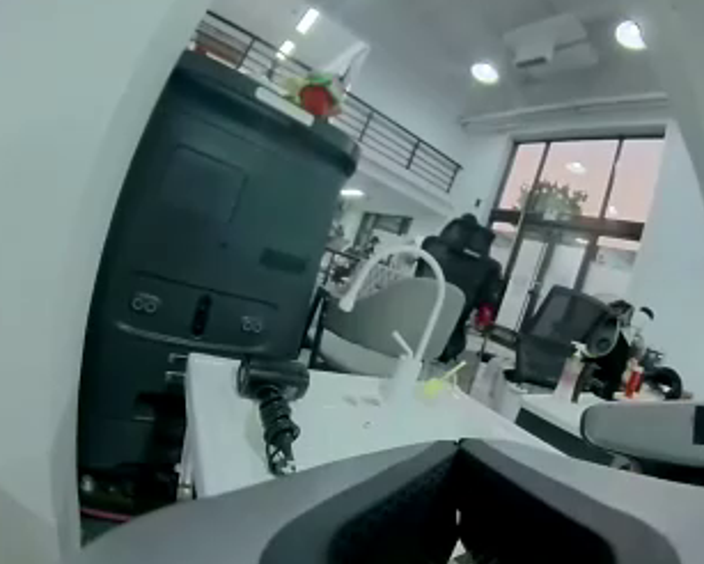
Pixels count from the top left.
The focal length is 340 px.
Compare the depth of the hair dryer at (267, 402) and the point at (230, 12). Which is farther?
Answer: The point at (230, 12)
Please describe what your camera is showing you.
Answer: I see a tilted view of a bright, high-ceilinged room with a white table holding a black device with a coiled cord and a white curved-neck lamp, a large dark cabinet-like object on the left, several chairs, an upper-level railing and tall windows at the back.
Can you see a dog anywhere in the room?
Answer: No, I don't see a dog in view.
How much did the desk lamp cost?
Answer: I can't tell what the lamp cost from the picture.
